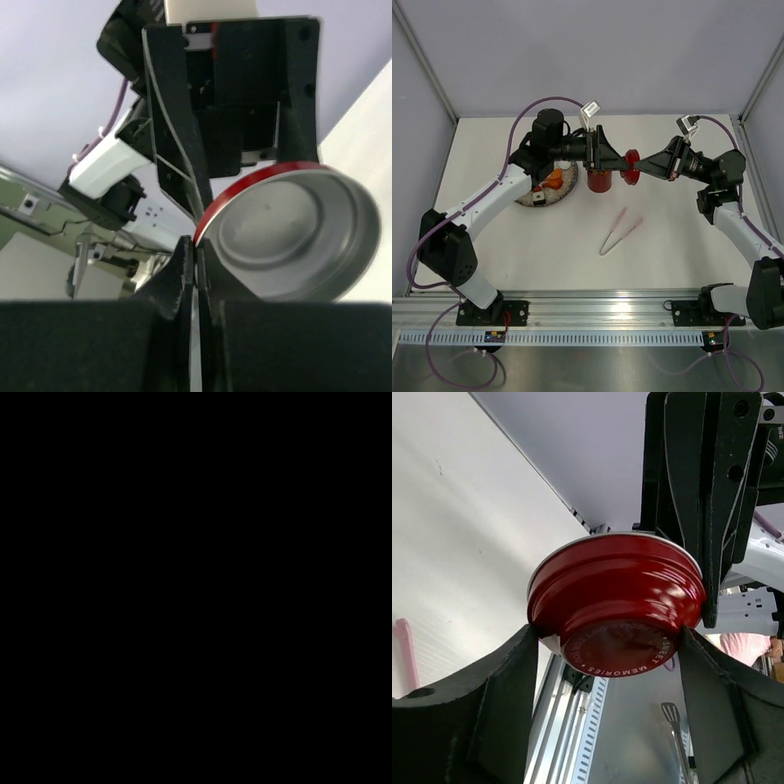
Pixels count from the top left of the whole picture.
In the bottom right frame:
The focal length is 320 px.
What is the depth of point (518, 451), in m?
0.600
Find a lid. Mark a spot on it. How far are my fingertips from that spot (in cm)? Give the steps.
Where the fingertips would meet: pixel (612, 632), depth ≈ 14.9 cm
Lid: pixel (616, 596), depth ≈ 12.6 cm
Forward = object depth − fingertip depth = 12.6 − 14.9 = -2.3 cm
Right of the fingertips ≈ 0.2 cm
Down from the fingertips ≈ -1.7 cm
Total distance = √(forward² + right² + down²) = √((-2.3)² + 0.2² + (-1.7)²) = 2.9 cm
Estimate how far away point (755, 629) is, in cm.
46.1
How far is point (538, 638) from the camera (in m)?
0.141
